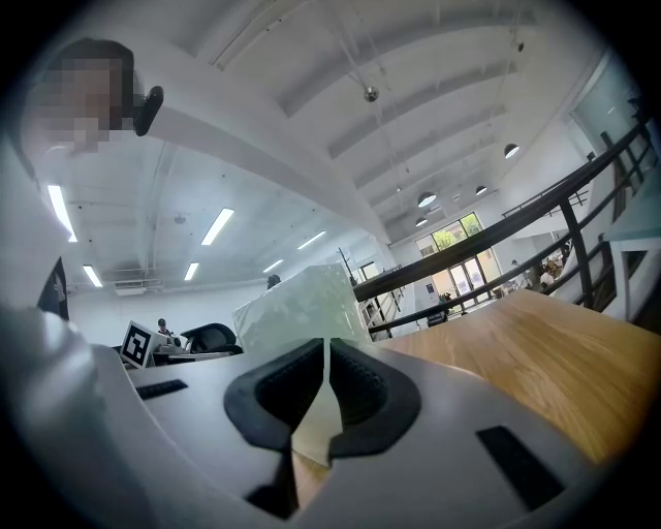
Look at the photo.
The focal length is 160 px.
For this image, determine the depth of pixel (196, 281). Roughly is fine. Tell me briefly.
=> Pixel (196, 281) appears at a camera distance of 4.8 m.
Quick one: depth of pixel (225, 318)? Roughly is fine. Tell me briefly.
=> From the viewpoint of this photo, pixel (225, 318) is 5.2 m away.
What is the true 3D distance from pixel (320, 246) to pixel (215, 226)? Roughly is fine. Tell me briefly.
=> The estimated distance from pixel (215, 226) to pixel (320, 246) is 4.6 m.
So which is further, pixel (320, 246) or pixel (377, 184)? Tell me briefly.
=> Between pixel (320, 246) and pixel (377, 184), the greater distance from the camera belongs to pixel (320, 246).
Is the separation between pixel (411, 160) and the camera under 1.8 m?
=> No
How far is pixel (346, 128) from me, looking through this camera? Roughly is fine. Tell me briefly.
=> The camera sees pixel (346, 128) at a depth of 2.7 m.
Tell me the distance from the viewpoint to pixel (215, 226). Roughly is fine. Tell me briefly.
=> Pixel (215, 226) appears at a camera distance of 2.5 m.
